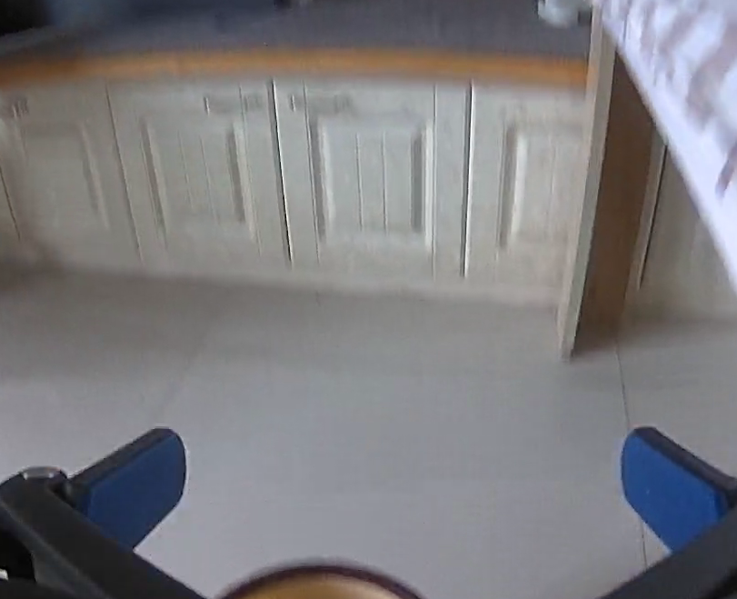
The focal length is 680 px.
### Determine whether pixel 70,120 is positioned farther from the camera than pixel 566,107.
yep

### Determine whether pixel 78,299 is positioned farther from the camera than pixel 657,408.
yep

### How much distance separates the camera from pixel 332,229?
Somewhere near 4.2 feet.

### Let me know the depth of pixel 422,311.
Roughly 4.3 feet.

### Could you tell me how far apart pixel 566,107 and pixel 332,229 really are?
They're about 1.6 feet apart.

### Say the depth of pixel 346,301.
It's roughly 4.4 feet from the lens.

